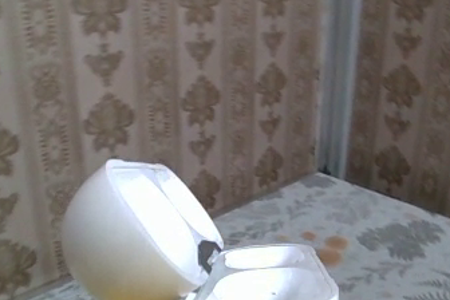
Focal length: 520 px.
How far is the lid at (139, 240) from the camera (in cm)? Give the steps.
Real span ≈ 2.1 cm
Edge pixels: (85, 182), (187, 293)
Apparent span = √((187 - 85)² + (293 - 182)²) = 151 px
Distance from the camera = focal length · real span / apparent span = 520 · 2.1 / 151 = 7.2 cm
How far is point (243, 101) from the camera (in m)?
0.770
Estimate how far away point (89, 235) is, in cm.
7.0
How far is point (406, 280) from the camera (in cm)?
60.5
